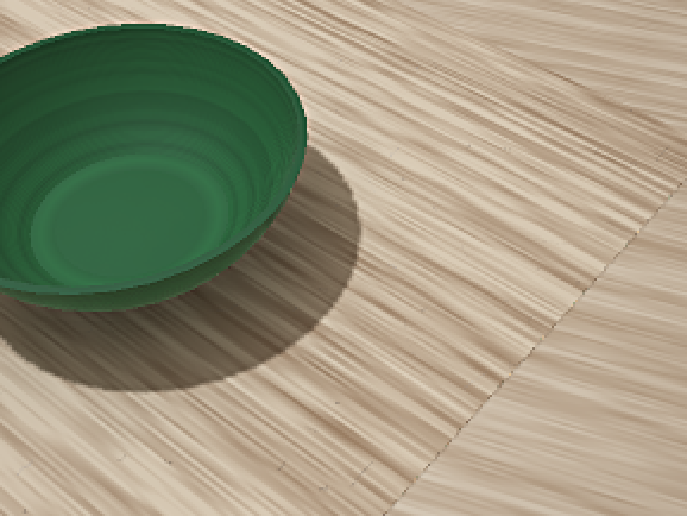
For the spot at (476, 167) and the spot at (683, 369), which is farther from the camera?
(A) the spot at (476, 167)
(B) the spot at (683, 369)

(A)

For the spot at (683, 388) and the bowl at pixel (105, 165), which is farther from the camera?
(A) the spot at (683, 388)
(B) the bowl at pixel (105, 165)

(B)

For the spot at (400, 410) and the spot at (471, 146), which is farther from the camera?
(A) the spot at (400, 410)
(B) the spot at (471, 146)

(B)

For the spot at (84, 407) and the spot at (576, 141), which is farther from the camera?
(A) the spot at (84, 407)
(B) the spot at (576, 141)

(B)

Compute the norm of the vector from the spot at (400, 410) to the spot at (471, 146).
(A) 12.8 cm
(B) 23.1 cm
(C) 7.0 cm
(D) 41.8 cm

(A)

